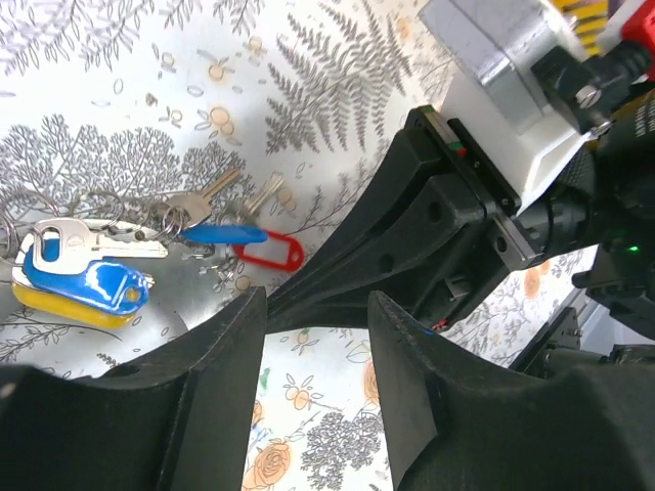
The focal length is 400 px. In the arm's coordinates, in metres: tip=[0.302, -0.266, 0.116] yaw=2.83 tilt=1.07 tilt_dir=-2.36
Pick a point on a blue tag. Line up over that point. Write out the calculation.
Blue tag: pixel (206, 232)
Where the gripper would land: (206, 283)
Offset right in the image ≈ -0.007 m
Offset up in the image ≈ 0.027 m
Image right, in the arm's axes = (cos(yaw), sin(yaw)) = (cos(2.83), sin(2.83)) = (-0.952, 0.307)
Image up, in the arm's axes = (-sin(yaw), cos(yaw)) = (-0.307, -0.952)
Move = offset right × image right + offset up × image up = -0.007 × (-0.952, 0.307) + 0.027 × (-0.307, -0.952) = (-0.002, -0.028) m
Goal = tip + move = (0.302, -0.266) + (-0.002, -0.028) = (0.300, -0.294) m
Distance to move = √((-0.002)² + (-0.028)²) = 0.028 m
Lined up already (within 0.02 m)? 0.028 ≥ 0.02, so no
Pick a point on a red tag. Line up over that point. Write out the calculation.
Red tag: pixel (297, 255)
Where the gripper would land: (206, 283)
Offset right in the image ≈ 0.061 m
Offset up in the image ≈ 0.016 m
Image right, in the arm's axes = (cos(yaw), sin(yaw)) = (cos(2.83), sin(2.83)) = (-0.952, 0.307)
Image up, in the arm's axes = (-sin(yaw), cos(yaw)) = (-0.307, -0.952)
Move = offset right × image right + offset up × image up = 0.061 × (-0.952, 0.307) + 0.016 × (-0.307, -0.952) = (-0.063, 0.003) m
Goal = tip + move = (0.302, -0.266) + (-0.063, 0.003) = (0.239, -0.263) m
Distance to move = √((-0.063)² + 0.003²) = 0.063 m
Lined up already (within 0.02 m)? 0.063 ≥ 0.02, so no
